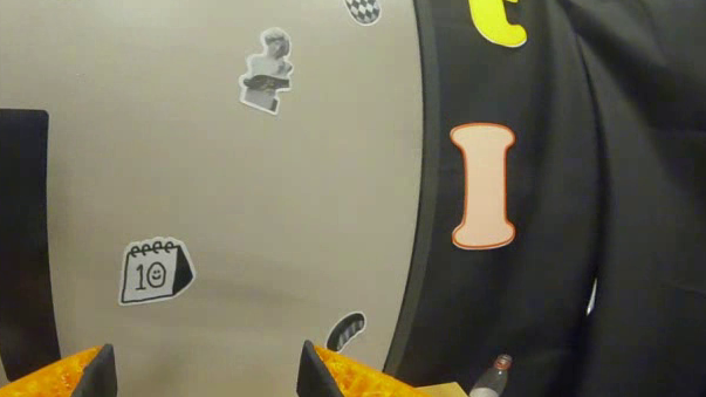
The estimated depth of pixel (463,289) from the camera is 87.2 centimetres.
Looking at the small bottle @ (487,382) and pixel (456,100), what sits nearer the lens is the small bottle @ (487,382).
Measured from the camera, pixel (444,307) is 87.3 centimetres away.
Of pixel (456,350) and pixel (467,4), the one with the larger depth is pixel (456,350).
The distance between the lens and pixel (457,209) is 83.8 centimetres.
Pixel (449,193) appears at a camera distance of 83.1 centimetres.
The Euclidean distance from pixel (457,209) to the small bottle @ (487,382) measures 43.0 centimetres.
